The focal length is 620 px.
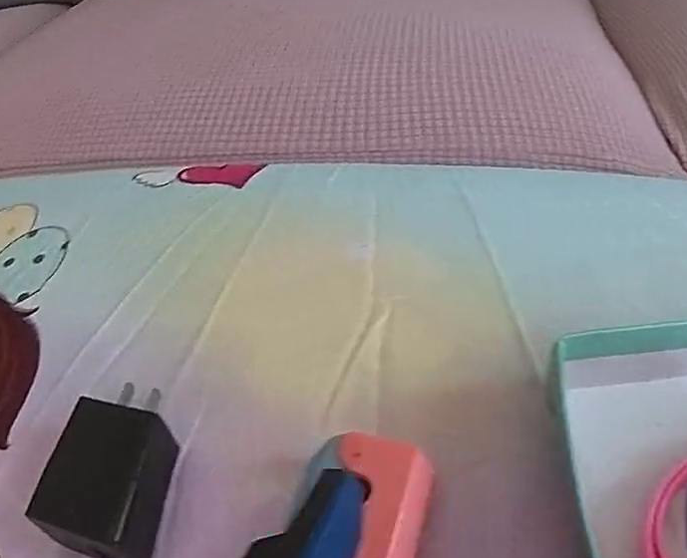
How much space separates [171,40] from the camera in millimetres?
527

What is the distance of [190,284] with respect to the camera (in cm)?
28.1

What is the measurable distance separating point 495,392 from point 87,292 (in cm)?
19.9

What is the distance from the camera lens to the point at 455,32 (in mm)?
491

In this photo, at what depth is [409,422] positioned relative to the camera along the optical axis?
216 mm

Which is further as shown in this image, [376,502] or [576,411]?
[576,411]

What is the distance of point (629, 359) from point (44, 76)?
1.866 ft

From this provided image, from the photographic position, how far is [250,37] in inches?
19.94

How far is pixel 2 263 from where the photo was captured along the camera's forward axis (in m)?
0.312

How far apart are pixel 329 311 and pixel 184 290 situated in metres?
0.071

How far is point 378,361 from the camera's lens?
0.237 m

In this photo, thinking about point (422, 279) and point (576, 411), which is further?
point (422, 279)

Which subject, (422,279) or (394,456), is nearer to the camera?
(394,456)

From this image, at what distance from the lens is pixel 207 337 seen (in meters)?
0.256

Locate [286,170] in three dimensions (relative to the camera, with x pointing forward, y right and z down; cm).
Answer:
(34.9, -3.4, -6.1)

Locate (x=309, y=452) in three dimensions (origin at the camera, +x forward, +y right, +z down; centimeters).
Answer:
(21.3, -1.4, 6.1)

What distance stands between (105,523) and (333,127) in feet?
0.952
